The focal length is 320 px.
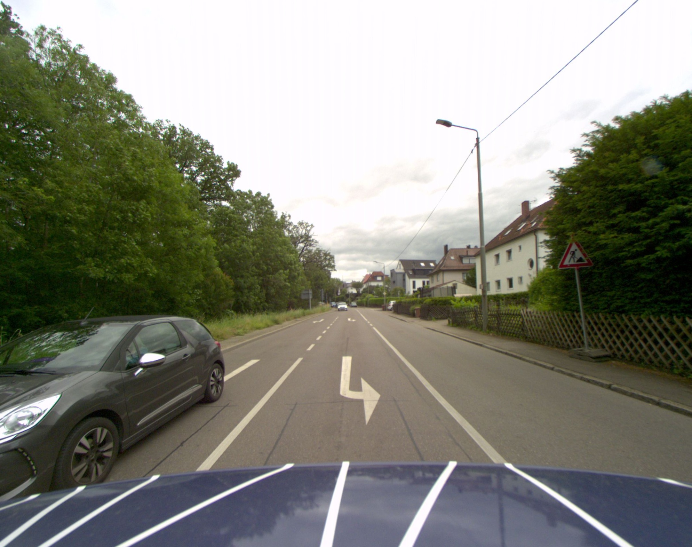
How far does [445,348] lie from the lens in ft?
35.2

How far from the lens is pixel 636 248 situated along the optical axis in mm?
6167

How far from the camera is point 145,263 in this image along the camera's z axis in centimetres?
1495

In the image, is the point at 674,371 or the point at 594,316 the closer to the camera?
the point at 674,371

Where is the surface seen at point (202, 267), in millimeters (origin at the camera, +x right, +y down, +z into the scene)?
(-10130, -366, 22490)

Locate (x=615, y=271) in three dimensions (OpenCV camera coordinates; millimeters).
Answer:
(5819, -28, 6855)

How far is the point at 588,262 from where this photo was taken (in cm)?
734

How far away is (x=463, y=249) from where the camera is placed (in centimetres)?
5914

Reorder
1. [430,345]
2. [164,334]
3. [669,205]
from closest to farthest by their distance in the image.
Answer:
1. [164,334]
2. [669,205]
3. [430,345]

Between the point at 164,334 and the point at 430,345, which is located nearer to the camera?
the point at 164,334

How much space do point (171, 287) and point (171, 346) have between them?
16.6 metres

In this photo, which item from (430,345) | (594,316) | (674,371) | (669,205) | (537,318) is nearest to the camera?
(674,371)

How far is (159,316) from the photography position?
18.1 meters

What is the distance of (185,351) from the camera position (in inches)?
171

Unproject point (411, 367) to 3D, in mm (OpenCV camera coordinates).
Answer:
(1616, 2338, 7669)

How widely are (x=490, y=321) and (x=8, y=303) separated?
18933 millimetres

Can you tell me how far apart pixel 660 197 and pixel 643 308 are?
2.15 m

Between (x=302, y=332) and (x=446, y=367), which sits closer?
(x=446, y=367)

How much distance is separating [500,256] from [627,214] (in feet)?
95.6

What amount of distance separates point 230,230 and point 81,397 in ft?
100

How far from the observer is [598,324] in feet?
23.9

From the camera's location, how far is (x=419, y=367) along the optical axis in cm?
762

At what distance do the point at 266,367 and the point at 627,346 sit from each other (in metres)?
8.43
